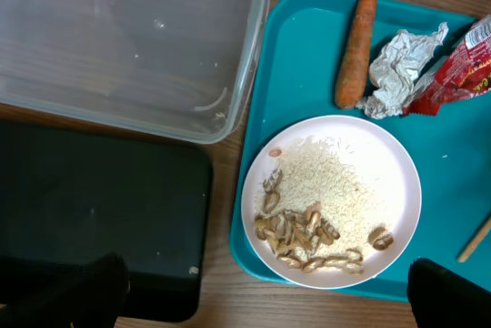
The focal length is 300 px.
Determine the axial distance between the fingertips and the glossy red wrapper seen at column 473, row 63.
about 21.8 cm
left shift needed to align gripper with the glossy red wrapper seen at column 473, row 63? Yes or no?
no
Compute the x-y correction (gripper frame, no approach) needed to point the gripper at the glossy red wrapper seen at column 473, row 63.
right: 19.2 cm, up: 3.7 cm
